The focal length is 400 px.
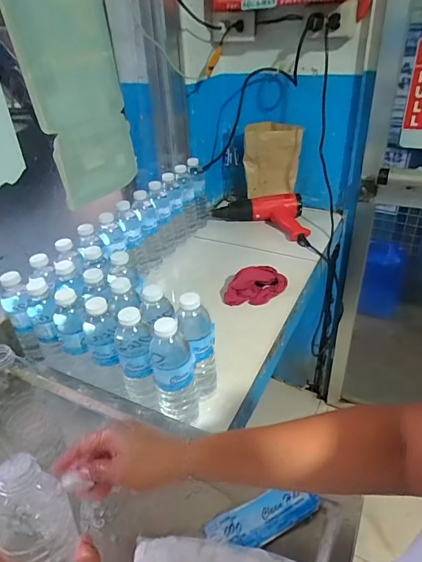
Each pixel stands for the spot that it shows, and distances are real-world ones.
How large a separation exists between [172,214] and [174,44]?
1.463 feet

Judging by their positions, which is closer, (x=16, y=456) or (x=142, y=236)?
(x=16, y=456)

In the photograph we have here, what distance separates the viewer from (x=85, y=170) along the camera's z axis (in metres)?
0.83

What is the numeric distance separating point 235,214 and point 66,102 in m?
0.58

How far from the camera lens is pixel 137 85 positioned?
110.3 centimetres

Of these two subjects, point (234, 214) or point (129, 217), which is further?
point (234, 214)

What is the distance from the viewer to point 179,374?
561 millimetres

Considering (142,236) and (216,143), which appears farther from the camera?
(216,143)

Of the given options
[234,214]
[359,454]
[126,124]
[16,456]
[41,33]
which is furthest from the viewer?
[234,214]

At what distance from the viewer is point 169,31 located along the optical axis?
1.01 m

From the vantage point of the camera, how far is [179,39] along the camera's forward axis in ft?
3.37

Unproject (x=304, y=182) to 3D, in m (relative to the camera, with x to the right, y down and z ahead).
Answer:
(0.284, -0.299, 1.197)

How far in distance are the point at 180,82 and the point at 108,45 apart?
0.783 ft

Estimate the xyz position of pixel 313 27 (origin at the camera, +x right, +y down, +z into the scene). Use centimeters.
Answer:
(25.4, -62.8, 97.8)

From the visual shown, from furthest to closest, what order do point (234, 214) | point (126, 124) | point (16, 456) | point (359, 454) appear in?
point (234, 214), point (126, 124), point (359, 454), point (16, 456)

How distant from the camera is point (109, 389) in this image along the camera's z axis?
662 mm

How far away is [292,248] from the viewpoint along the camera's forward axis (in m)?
1.06

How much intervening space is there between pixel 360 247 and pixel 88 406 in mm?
1091

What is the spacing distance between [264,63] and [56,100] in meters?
0.68

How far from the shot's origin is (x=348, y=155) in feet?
3.78

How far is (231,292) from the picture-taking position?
886 millimetres

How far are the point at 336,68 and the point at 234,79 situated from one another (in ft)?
0.92

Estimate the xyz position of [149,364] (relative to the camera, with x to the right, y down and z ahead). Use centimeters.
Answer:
(-9.0, 12.3, 58.4)
